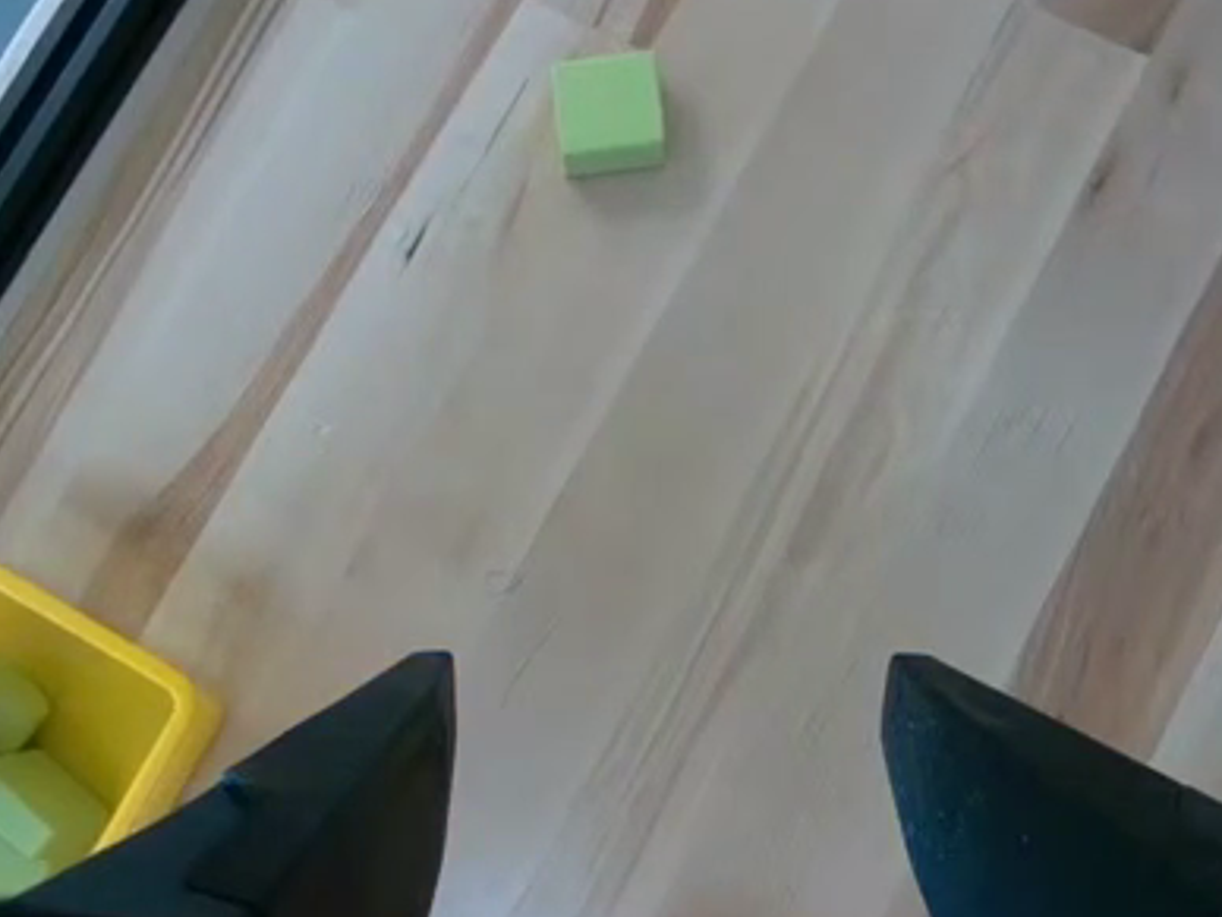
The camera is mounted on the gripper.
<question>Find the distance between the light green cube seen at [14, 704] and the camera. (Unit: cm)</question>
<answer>28.0 cm</answer>
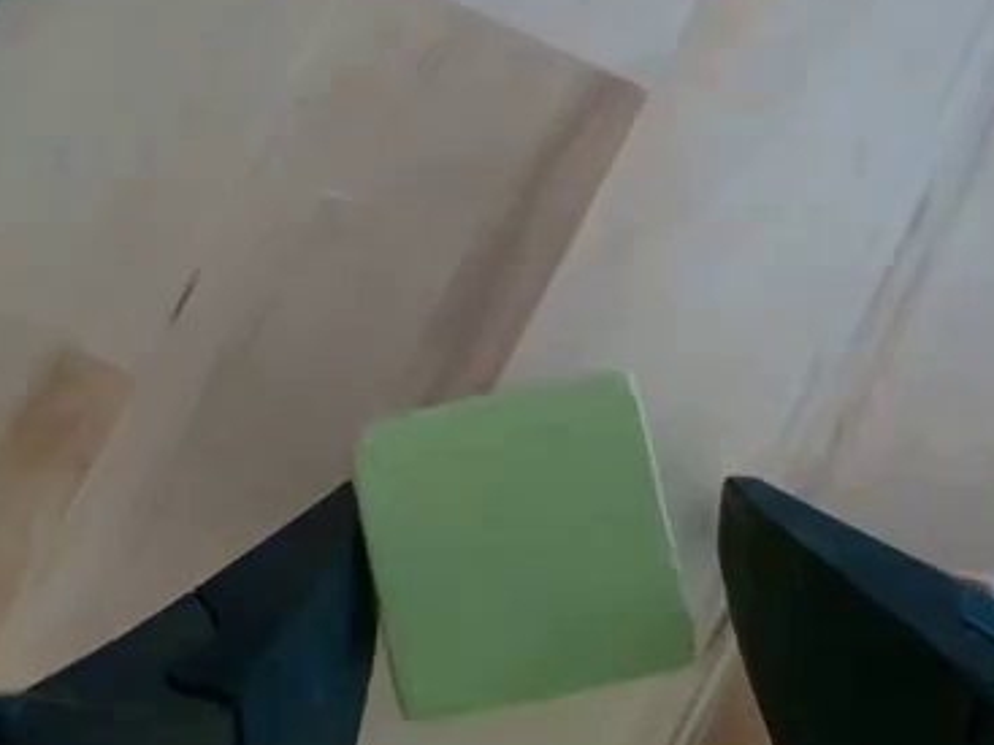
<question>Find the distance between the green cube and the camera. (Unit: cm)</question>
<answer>8.8 cm</answer>
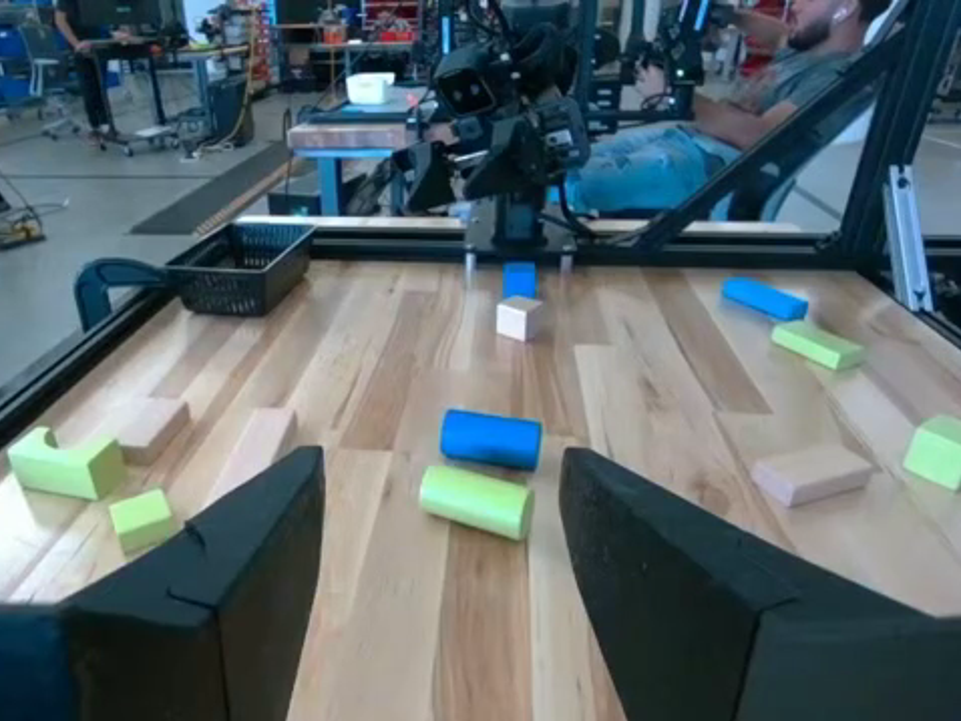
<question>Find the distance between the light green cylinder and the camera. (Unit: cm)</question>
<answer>36.5 cm</answer>
